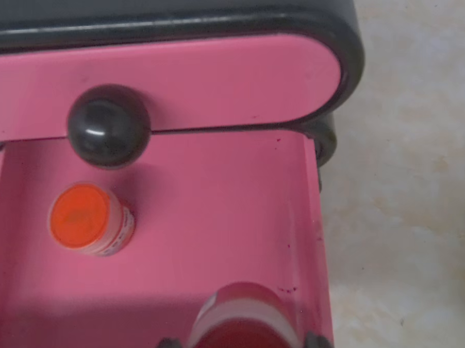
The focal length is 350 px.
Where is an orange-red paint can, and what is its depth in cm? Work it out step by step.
Location: (84, 219)
Opposite edges: (54, 203), (128, 239)
Apparent size = √((128 - 54)² + (239 - 203)²) = 82 px
Real size ≈ 4.0 cm
Depth = focal length × real size / apparent size = 350 × 4.0 / 82 = 17.1 cm
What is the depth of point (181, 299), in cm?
17.6
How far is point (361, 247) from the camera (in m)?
0.250
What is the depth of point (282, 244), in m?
0.183
